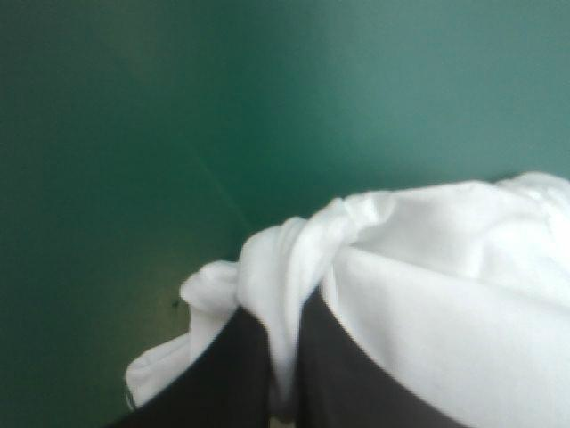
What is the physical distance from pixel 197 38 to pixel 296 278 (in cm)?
9.0

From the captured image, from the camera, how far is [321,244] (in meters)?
0.114

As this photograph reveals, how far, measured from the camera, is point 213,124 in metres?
0.149

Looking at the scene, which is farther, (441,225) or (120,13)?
(120,13)

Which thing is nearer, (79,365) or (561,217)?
(561,217)

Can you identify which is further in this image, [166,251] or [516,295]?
[166,251]

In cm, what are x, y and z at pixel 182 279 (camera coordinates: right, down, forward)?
(-3.4, 3.0, 15.0)

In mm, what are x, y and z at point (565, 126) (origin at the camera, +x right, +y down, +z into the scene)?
(82, -19, 129)

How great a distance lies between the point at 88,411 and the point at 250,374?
113 mm

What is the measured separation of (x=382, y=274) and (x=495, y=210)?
0.118ft

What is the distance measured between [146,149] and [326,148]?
6.2cm

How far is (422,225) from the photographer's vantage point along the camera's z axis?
0.122 metres

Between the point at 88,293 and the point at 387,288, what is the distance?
0.340 feet

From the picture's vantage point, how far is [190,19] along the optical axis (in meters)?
0.149

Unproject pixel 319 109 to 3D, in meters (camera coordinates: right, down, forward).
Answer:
(0.012, -0.027, 0.142)

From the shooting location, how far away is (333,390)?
2.65 inches

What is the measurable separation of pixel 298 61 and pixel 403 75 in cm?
3.4

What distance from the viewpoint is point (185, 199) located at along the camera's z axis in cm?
15.0

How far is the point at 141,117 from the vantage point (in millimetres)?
153

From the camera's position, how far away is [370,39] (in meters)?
0.139

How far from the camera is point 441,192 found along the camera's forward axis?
123 millimetres
